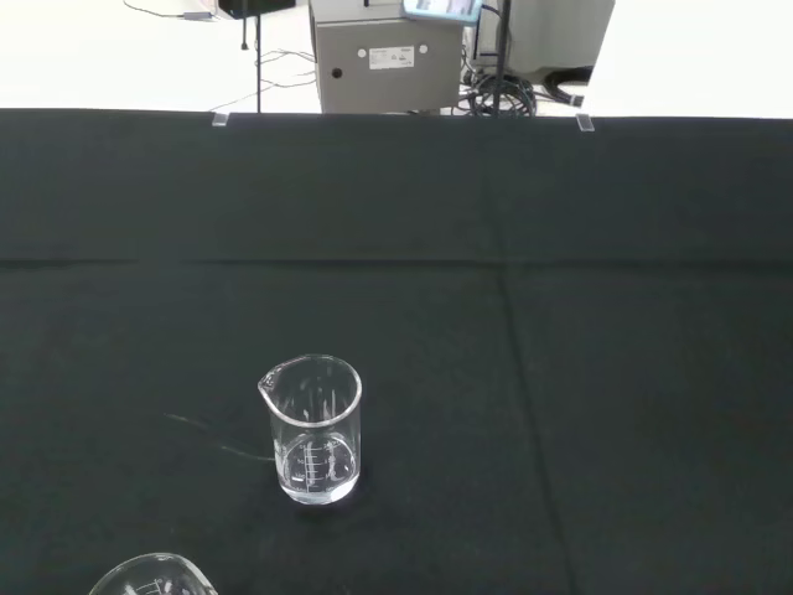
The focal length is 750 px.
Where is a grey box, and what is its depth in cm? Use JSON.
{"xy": [359, 83], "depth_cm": 214.9}
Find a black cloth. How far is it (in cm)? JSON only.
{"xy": [552, 303], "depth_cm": 75.3}
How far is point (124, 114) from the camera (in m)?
1.01
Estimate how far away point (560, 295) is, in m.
0.76
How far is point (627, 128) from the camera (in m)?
1.03
